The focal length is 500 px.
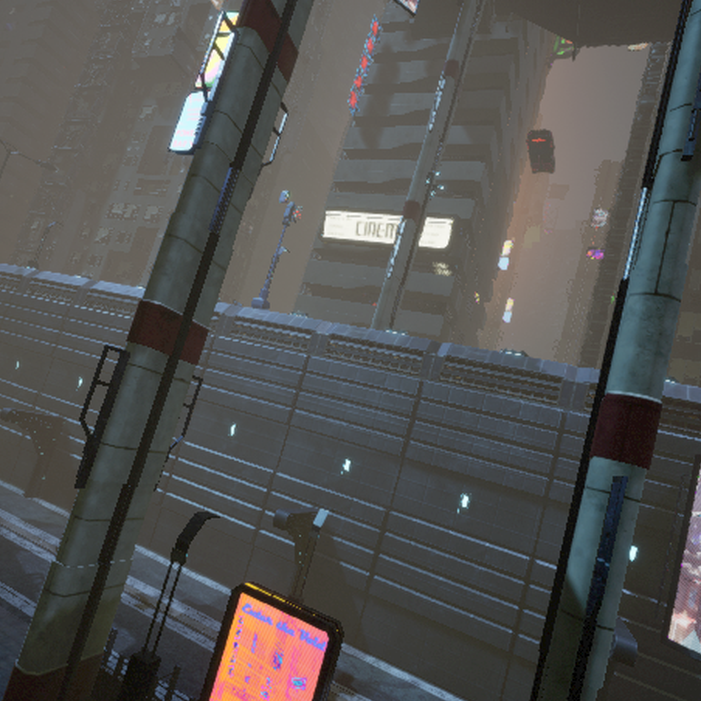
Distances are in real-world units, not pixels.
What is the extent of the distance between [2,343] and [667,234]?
38.7 m

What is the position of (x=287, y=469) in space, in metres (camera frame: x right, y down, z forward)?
(-3.11, 5.87, 23.87)

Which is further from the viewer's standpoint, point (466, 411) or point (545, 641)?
point (466, 411)

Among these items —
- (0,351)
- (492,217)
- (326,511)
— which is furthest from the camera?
(492,217)

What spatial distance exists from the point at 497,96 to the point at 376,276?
16.2 metres

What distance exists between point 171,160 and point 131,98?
34.2 feet

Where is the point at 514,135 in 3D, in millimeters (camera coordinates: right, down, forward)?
(14387, -18846, 45739)

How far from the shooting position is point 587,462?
908cm

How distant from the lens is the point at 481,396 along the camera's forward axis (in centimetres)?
2153

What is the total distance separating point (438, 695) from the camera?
18.4 m

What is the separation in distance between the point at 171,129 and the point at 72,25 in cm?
3430

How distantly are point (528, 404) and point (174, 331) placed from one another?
14.6 m

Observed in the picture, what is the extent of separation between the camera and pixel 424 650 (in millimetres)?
19659

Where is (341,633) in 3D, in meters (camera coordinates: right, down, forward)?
(-0.17, 5.39, 9.12)

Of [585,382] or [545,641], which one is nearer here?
[545,641]

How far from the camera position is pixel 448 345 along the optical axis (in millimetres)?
23732

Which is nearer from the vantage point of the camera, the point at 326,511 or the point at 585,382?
the point at 326,511

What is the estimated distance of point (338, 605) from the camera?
2127 cm

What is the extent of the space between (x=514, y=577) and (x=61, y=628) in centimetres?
1579

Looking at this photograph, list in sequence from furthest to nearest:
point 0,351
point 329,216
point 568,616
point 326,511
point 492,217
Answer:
1. point 492,217
2. point 329,216
3. point 0,351
4. point 326,511
5. point 568,616

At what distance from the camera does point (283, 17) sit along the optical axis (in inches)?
581

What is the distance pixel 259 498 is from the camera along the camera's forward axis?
77.8 ft

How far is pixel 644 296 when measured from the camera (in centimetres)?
865
